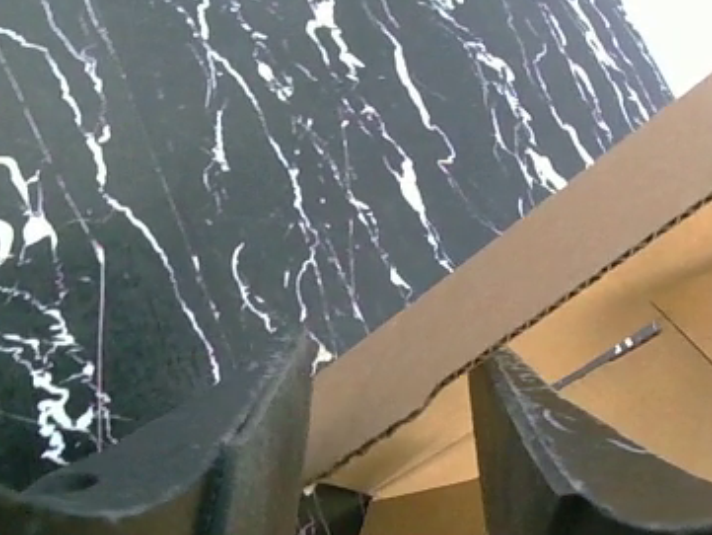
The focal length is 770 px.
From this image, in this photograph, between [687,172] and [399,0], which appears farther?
[399,0]

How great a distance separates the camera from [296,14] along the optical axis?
359mm

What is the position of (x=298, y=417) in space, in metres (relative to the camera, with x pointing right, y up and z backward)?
(-0.010, -0.026, -0.133)

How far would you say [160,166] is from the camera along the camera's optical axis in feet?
0.901

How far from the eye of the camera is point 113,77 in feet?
0.912

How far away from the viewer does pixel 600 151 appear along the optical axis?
50.1 cm

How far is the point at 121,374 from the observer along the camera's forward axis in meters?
0.235

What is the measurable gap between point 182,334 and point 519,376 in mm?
159

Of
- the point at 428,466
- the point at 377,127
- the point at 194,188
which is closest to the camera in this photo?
the point at 428,466

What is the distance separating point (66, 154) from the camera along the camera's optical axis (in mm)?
253

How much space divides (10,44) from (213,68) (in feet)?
0.257

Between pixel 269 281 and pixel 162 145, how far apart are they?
6.2 centimetres

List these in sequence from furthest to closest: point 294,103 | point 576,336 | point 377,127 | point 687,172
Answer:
point 377,127 > point 294,103 > point 576,336 > point 687,172

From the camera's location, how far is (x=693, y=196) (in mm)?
128

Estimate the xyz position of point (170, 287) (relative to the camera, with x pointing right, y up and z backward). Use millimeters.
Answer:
(-61, -6, -257)

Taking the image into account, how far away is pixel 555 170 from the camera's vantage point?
17.85 inches

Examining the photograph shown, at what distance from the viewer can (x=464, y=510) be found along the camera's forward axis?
23.3 centimetres

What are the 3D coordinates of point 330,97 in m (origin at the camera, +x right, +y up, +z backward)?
(-0.011, 0.077, -0.349)

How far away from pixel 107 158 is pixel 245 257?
0.058 metres

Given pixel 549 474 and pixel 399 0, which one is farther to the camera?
pixel 399 0

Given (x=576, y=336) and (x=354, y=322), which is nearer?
(x=576, y=336)

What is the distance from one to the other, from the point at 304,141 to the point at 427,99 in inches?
3.90
